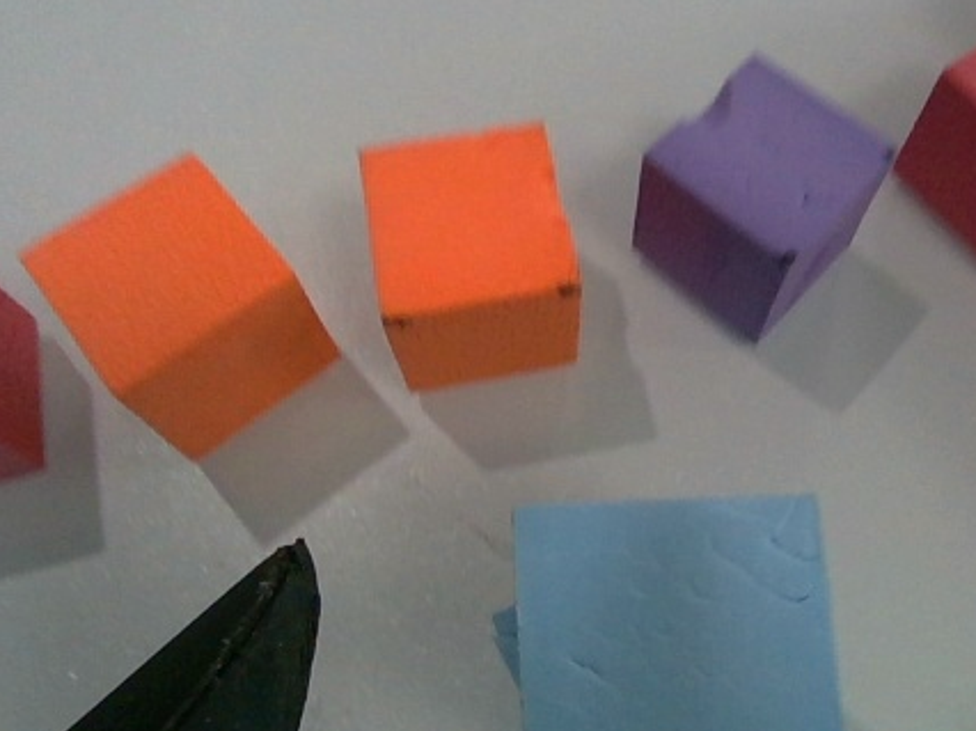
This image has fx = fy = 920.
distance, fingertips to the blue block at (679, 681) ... 3.0 inches
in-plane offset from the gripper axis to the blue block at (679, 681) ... right 0.3 inches, down 2.6 inches
